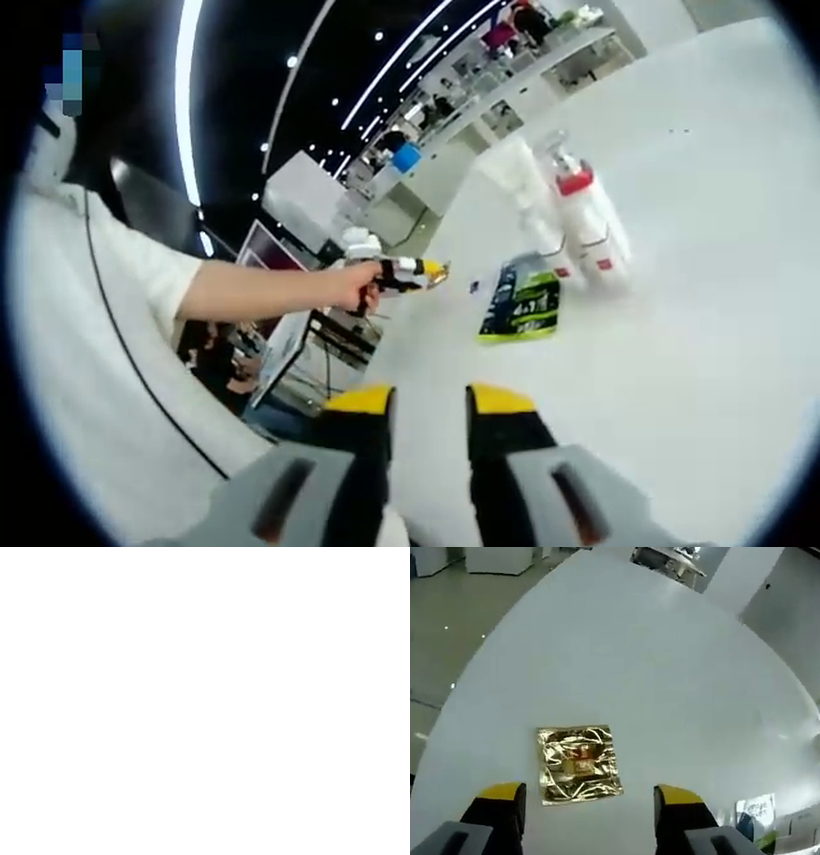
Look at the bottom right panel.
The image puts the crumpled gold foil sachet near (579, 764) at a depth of 14.1 cm.
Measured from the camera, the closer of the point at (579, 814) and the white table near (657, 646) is the point at (579, 814).
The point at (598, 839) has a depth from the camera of 11.8 cm.
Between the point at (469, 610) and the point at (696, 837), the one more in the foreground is the point at (696, 837).
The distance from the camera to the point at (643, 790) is 15.2 cm.
